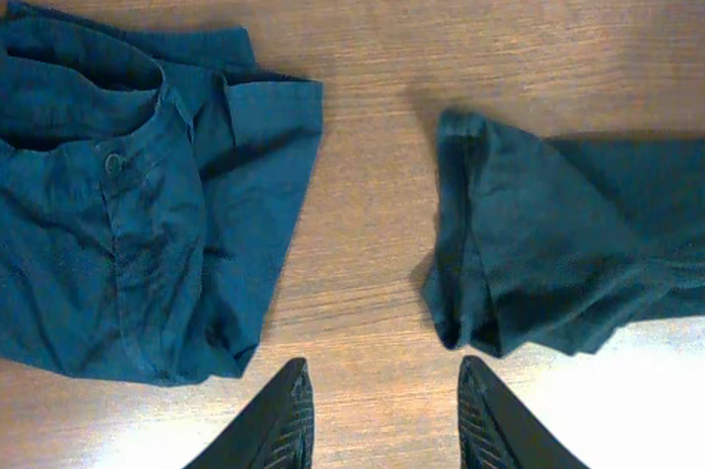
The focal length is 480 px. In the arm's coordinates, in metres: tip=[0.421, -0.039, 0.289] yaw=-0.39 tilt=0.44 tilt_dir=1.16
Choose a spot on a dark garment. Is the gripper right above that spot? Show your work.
Dark garment: at (603, 233)
Going straight down, the gripper lands at: (382, 248)
Gap right in the picture: about 0.170 m
Gap up in the picture: about 0.015 m
Picture right, in the arm's axes = (cos(yaw), sin(yaw)) = (cos(-0.39), sin(-0.39)) = (0.925, -0.380)
Picture up, in the arm's axes = (-sin(yaw), cos(yaw)) = (0.380, 0.925)
Move = gap right * picture right + gap up * picture up = 0.170 * (0.925, -0.380) + 0.015 * (0.380, 0.925) = (0.163, -0.051) m
Goal = tip + move = (0.421, -0.039) + (0.163, -0.051) = (0.584, -0.090) m
Length of the move = sqrt(0.163^2 + (-0.051)^2) = 0.171 m
Lined up (within 0.02 m)? 0.171 >= 0.02, so no
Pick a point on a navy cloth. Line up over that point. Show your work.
Navy cloth: at (115, 146)
Going straight down, the gripper lands at: (382, 248)
Gap right in the picture: about -0.183 m
Gap up in the picture: about 0.073 m
Picture right, in the arm's axes = (cos(yaw), sin(yaw)) = (cos(-0.39), sin(-0.39)) = (0.925, -0.380)
Picture up, in the arm's axes = (-sin(yaw), cos(yaw)) = (0.380, 0.925)
Move = gap right * picture right + gap up * picture up = -0.183 * (0.925, -0.380) + 0.073 * (0.380, 0.925) = (-0.142, 0.137) m
Goal = tip + move = (0.421, -0.039) + (-0.142, 0.137) = (0.279, 0.098) m
Length of the move = sqrt((-0.142)^2 + 0.137^2) = 0.197 m
Lined up to begin with (within 0.02 m)? 0.197 >= 0.02, so no
